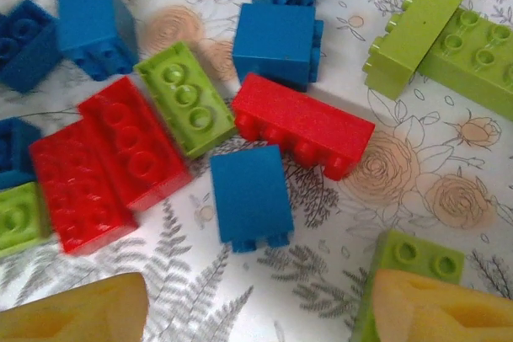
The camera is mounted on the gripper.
Q1. As seen from the wrist camera, should the green brick near (414, 259) be pushed left or right so that it lines up with the gripper?
(1) left
(2) right
A1. 1

Q2. Image-space vertical direction needed to move the blue brick near (249, 197) onto the green brick near (414, 259): up or down?
(1) up
(2) down
A2. 2

Q3. In comparison with the blue brick near (249, 197), is the green brick near (414, 259) positioned left or right in the photo?
(1) left
(2) right
A3. 2

